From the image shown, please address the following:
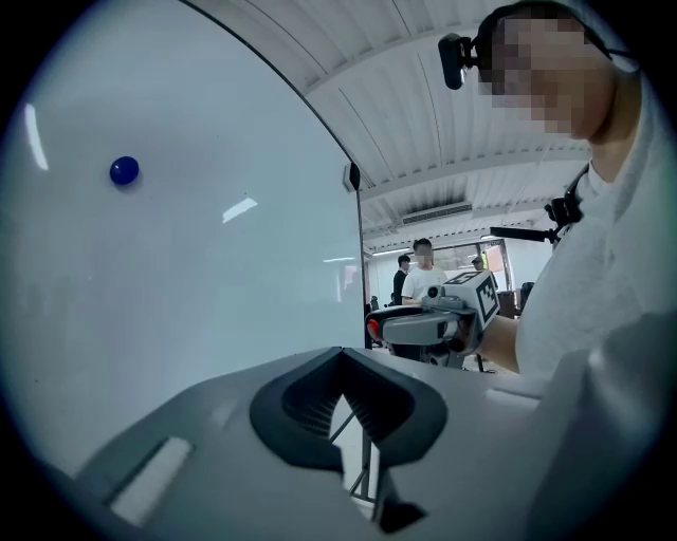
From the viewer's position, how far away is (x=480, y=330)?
0.520 ft

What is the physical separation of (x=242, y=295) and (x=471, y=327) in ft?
0.925

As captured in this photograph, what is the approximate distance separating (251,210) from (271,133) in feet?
0.544

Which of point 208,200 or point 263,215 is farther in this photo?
point 263,215

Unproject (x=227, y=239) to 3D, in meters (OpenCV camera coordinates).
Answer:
(-0.131, -0.035, 0.163)

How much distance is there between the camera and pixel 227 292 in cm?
15.8

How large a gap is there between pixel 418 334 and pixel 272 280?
200mm

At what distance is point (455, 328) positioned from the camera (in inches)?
6.59

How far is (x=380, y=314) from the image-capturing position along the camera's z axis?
0.678ft

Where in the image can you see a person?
(421, 274)

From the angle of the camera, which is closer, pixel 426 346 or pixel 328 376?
pixel 328 376

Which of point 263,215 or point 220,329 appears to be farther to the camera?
point 263,215

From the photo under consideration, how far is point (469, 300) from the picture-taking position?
17.2cm

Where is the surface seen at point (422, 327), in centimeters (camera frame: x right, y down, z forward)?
(9.4, 6.6, 16.4)

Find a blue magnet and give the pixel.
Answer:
(125, 170)

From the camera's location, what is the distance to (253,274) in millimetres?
190

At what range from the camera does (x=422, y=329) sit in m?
0.164

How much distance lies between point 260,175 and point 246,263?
0.445 feet

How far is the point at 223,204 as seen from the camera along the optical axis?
15.8 cm
